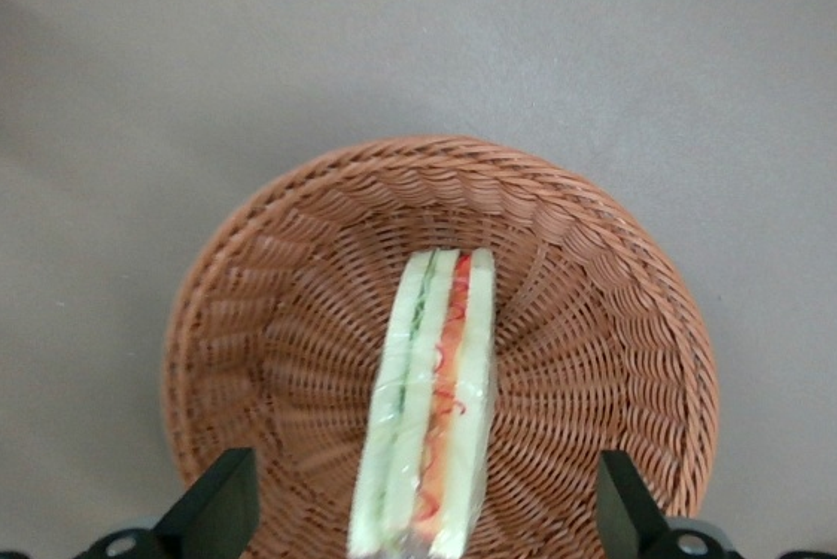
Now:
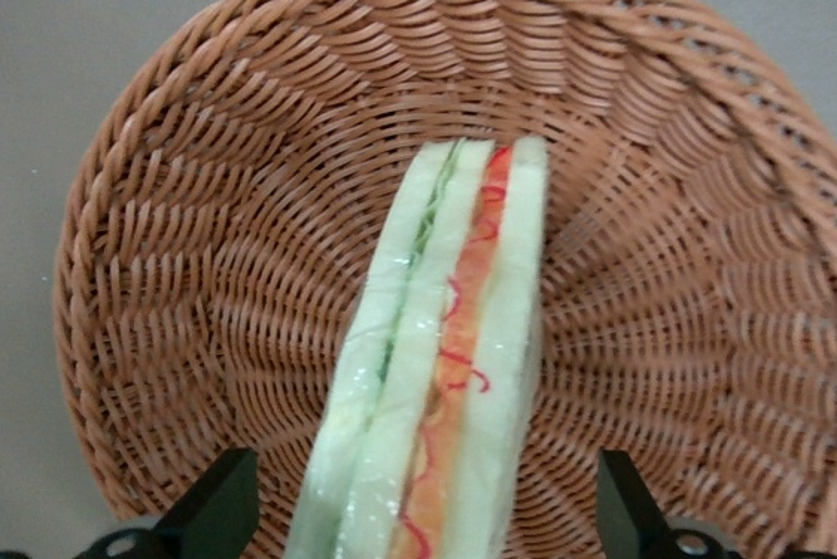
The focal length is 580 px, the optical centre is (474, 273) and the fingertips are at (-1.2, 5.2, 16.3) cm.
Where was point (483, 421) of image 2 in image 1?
[463, 432]
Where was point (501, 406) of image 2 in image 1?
[473, 422]
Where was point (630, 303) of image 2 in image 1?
[556, 349]
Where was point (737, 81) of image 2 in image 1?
[602, 219]
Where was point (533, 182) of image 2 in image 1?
[486, 280]
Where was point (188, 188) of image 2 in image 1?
[252, 289]
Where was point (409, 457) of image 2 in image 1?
[420, 456]
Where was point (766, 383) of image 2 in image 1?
[648, 396]
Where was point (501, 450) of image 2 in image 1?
[474, 449]
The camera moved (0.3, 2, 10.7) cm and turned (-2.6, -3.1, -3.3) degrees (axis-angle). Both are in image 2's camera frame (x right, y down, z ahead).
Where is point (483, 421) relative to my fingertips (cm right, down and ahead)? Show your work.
Same point in image 1: (463, 432)
Lens distortion: small, but the parallax is too slight for a reliable depth
Depth ≈ 14.9 cm
Right of the camera = (x - centre x) * depth / focal length = (483 - 474) * 14.9 / 580 = 0.2 cm
Down from the camera = (y - centre y) * depth / focal length = (421 - 273) * 14.9 / 580 = 3.8 cm
From the fingertips = (right, down, depth) - fingertips = (0.2, 3.8, 14.9) - (-1.2, 5.2, 16.3) = (1.4, -1.4, -1.4) cm
Is that point where the fingertips would close? maybe
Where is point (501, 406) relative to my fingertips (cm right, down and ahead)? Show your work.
Same point in image 1: (473, 422)
Lens distortion: small, but the parallax is too slight for a reliable depth
Depth ≈ 15.1 cm
Right of the camera = (x - centre x) * depth / focal length = (501 - 474) * 15.1 / 580 = 0.7 cm
Down from the camera = (y - centre y) * depth / focal length = (406 - 273) * 15.1 / 580 = 3.5 cm
From the fingertips = (right, down, depth) - fingertips = (0.7, 3.5, 15.1) - (-1.2, 5.2, 16.3) = (1.9, -1.7, -1.2) cm
Is that point where the fingertips would close? no
